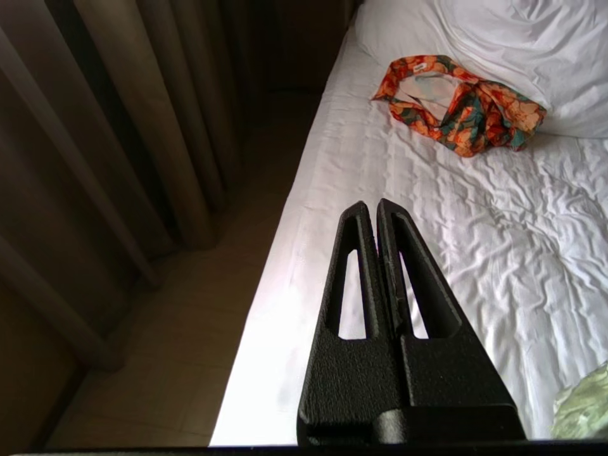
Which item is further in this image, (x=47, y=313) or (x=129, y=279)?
(x=129, y=279)

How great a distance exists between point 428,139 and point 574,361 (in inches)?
25.13

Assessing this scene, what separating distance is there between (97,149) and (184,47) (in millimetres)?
422

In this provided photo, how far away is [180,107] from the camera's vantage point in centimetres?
124.1

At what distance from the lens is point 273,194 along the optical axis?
1834mm

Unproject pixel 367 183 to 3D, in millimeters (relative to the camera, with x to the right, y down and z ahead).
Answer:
(153, -105, 975)

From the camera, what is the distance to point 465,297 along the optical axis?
0.751 metres

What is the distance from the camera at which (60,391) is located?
1265 millimetres

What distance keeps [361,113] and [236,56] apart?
949 millimetres

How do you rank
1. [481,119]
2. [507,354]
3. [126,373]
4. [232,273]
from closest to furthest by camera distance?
[507,354]
[481,119]
[126,373]
[232,273]

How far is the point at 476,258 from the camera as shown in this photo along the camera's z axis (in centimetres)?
81.0

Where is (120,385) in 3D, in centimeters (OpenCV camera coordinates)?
(-57.2, 49.4, 131.2)

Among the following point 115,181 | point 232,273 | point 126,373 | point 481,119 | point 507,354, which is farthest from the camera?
point 232,273

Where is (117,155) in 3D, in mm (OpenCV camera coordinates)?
(-468, -183, 1070)

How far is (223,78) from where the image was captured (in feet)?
5.849

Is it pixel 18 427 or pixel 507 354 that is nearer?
pixel 507 354

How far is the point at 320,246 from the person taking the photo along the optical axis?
86.1 centimetres

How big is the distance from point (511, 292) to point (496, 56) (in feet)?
2.151

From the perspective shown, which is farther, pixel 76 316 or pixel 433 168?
pixel 76 316

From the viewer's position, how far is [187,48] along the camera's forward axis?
123.8 centimetres

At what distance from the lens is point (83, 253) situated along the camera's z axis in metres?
1.235

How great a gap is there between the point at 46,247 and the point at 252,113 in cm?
122.0

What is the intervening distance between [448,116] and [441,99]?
0.061 m
